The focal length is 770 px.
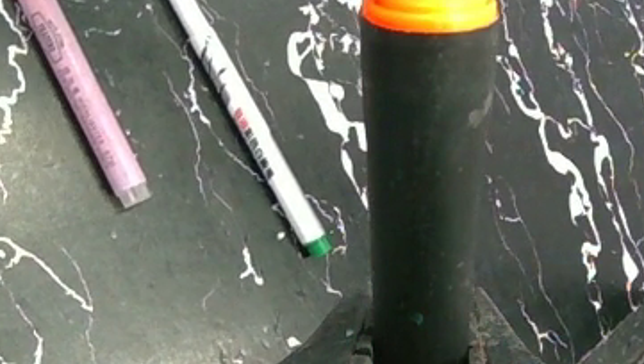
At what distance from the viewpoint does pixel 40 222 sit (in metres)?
0.267

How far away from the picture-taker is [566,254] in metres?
0.428

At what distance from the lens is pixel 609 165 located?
18.50 inches

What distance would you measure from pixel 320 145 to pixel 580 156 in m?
0.194

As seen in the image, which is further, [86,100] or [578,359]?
[578,359]

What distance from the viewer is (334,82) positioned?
352 mm

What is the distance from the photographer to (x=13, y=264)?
25.9cm

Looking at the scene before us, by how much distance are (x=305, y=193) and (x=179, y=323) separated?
0.077 metres

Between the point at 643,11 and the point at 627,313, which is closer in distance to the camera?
the point at 627,313

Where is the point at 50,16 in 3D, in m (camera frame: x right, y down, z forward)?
(-0.089, -0.055, 0.273)

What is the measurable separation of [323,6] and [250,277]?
131mm

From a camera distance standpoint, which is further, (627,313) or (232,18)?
(627,313)

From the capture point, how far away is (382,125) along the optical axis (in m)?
0.091

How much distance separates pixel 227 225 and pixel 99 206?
49 mm

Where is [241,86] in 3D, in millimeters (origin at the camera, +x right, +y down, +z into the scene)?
(-30, -37, 312)

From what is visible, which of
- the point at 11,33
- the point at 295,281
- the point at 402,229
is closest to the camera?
the point at 402,229

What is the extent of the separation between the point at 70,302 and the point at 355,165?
0.136 metres

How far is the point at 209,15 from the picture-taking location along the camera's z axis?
0.320 m

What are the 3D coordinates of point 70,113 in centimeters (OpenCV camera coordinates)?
(-8.5, -2.3, 28.0)

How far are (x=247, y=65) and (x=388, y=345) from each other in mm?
236

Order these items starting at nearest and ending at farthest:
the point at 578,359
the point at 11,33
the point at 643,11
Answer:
the point at 11,33 → the point at 578,359 → the point at 643,11

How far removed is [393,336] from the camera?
4.06 inches

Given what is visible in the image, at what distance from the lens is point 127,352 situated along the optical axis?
0.275m
